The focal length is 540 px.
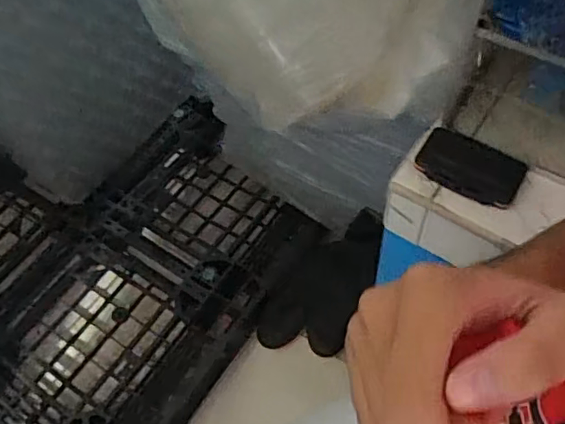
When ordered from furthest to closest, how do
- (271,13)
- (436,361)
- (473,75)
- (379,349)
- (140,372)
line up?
(140,372), (473,75), (271,13), (379,349), (436,361)

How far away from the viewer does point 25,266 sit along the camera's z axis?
55.48 inches

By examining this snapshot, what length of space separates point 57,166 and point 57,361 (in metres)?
0.488

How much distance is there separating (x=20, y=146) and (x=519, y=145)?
117.5 cm

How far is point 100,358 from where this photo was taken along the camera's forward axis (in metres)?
1.327

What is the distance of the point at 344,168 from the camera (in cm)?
109.4

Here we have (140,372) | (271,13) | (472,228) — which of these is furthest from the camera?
(140,372)

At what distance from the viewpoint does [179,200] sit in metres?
1.541

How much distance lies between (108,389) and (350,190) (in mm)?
713

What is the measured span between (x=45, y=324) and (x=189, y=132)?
65.5cm

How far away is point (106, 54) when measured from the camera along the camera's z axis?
4.542 feet

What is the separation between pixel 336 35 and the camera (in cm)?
56.3

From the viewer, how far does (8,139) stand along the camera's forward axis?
1351 millimetres

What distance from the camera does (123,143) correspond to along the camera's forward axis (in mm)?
1506

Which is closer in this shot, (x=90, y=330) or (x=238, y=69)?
(x=238, y=69)

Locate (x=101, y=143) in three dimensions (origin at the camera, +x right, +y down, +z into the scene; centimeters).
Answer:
(-47.3, -17.9, 144.2)

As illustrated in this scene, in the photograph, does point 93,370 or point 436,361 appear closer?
point 436,361

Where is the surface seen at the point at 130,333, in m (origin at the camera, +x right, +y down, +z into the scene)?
(-0.372, 0.299, 1.362)

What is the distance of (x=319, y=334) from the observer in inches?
53.34

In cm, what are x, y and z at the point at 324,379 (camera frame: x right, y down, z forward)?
(10.5, 40.9, 132.4)

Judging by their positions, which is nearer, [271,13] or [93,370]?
[271,13]

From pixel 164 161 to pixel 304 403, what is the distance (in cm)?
78.2

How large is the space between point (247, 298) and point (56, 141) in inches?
24.02
